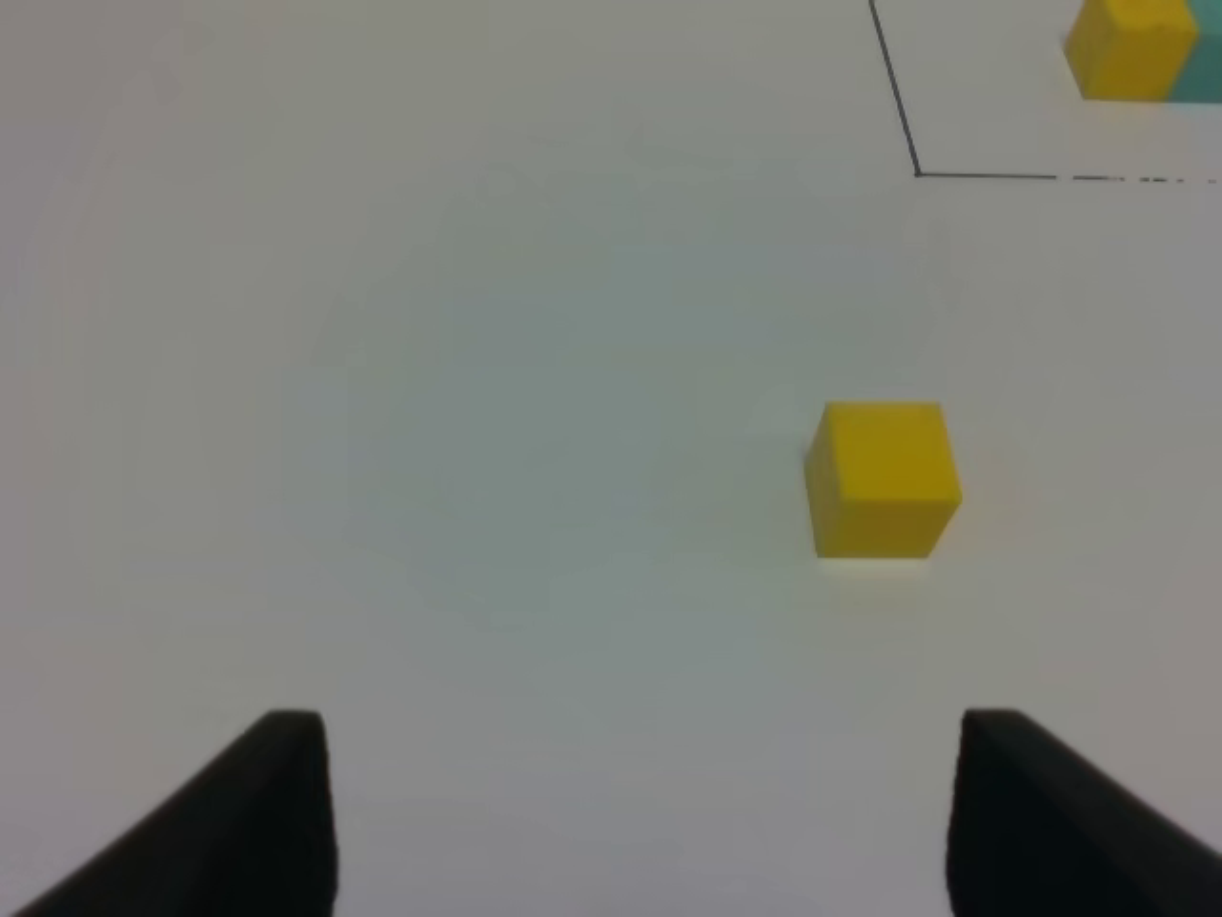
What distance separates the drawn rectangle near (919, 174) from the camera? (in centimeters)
51.3 centimeters
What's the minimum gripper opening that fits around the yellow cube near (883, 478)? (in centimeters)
5.2 centimeters
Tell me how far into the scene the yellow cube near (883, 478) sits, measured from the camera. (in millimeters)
368 millimeters
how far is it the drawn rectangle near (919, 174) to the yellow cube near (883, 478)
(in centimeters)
20.2 centimeters
